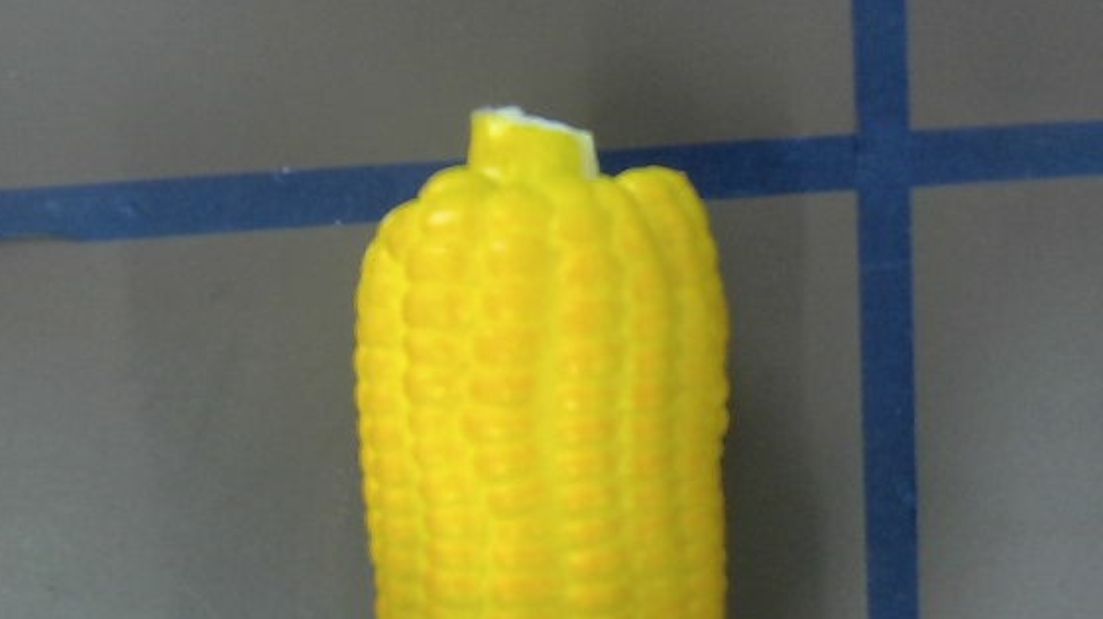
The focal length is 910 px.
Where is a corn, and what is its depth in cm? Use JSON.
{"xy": [541, 311], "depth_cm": 10.9}
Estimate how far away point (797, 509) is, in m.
0.170
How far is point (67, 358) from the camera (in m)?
0.161
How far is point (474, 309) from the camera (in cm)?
11.0
